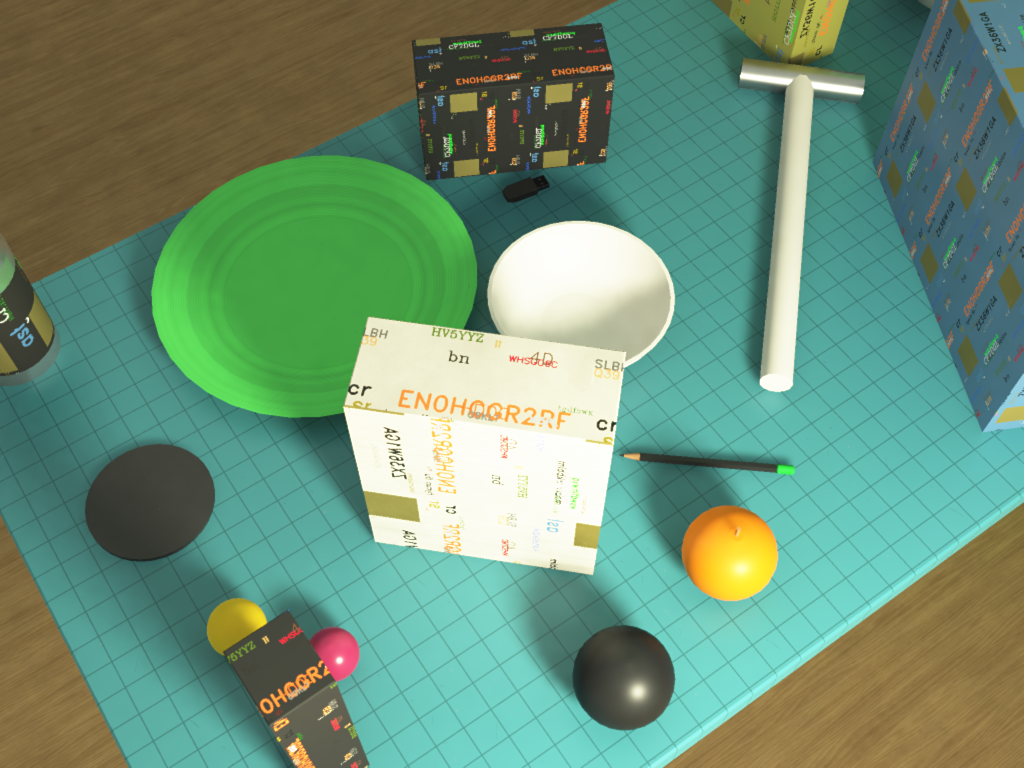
How far is the box at (484, 441) from where the picture was taken?
A) 108.1 cm
B) 70.0 cm
C) 45.4 cm
B
Pick the nearer of the bowl at (582, 289) and the ball at (623, 677).
A) the ball
B) the bowl
A
please estimate depth for the surface at (715, 382)
A) 32.9 cm
B) 92.9 cm
C) 55.3 cm
B
How far is the hammer at (791, 197) from where the picture was taken?
A) 99.5 cm
B) 31.3 cm
C) 55.8 cm
A
What's the depth of the surface at (979, 357) in this frame?
A) 89.5 cm
B) 192.8 cm
C) 41.5 cm
D) 19.3 cm
A
How far apart are the surface at (726, 169) and the hammer at (791, 197) in real space, point to point?
A) 14.6 cm
B) 3.8 cm
C) 7.5 cm
D) 28.5 cm
C
